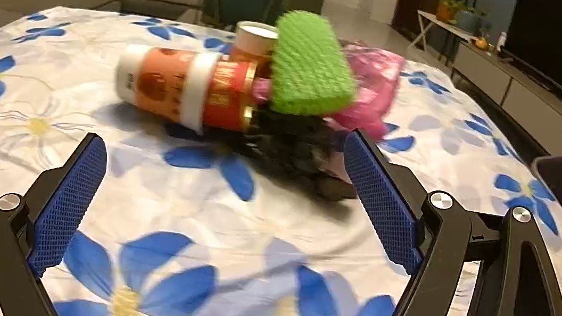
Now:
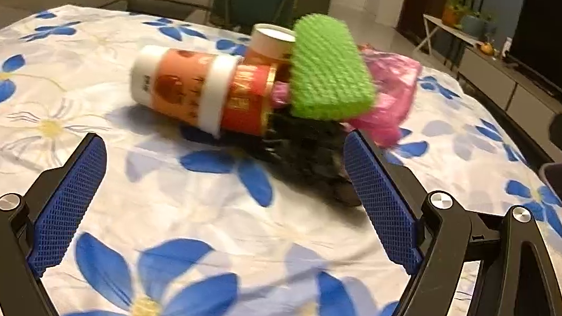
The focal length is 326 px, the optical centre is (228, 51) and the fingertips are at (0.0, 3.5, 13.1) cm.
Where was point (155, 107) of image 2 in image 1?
[139, 104]
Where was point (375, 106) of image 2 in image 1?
[355, 100]
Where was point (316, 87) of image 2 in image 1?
[296, 83]
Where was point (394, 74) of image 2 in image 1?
[376, 69]
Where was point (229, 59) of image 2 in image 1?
[210, 56]
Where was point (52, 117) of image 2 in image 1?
[40, 116]
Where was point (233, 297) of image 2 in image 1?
[210, 289]
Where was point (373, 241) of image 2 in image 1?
[356, 236]
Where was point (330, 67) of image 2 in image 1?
[310, 62]
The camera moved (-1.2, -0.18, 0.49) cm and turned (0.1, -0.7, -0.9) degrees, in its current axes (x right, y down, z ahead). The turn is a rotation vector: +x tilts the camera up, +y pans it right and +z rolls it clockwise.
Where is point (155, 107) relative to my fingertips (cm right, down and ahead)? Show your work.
Same point in image 1: (139, 104)
Lens distortion: small
With the camera's turn undone = (139, 104) rotated by (-0.1, 0.7, 0.9) degrees = (142, 103)
Disparity in x = 142 - 155 = -13 px
Pixels from centre = 142 - 228 = -86 px
Depth = (focal length * move right - pixels from centre * move ahead) / disparity = (326 * (-1.2) - (-86) * 0.49) / (-13) = (-391.2 - (-42.14)) / (-13) = -349.06 / (-13) = 26.9 cm
Right of the camera: about -6.2 cm
Down from the camera: about 4.7 cm
From the fingertips = (right, down, depth) - fingertips = (-6.2, 4.7, 26.9) - (0.0, 3.5, 13.1) = (-6.2, 1.2, 13.8) cm
Between the fingers? no
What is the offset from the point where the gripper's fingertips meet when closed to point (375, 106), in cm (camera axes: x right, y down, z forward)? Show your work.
Same point in image 1: (355, 100)
Lens distortion: too large to triangulate
Estimated depth: about 23.1 cm
Right of the camera: about 11.4 cm
Down from the camera: about 4.2 cm
From the fingertips = (right, down, depth) - fingertips = (11.4, 4.2, 23.1) - (0.0, 3.5, 13.1) = (11.4, 0.7, 10.0) cm
Between the fingers? no
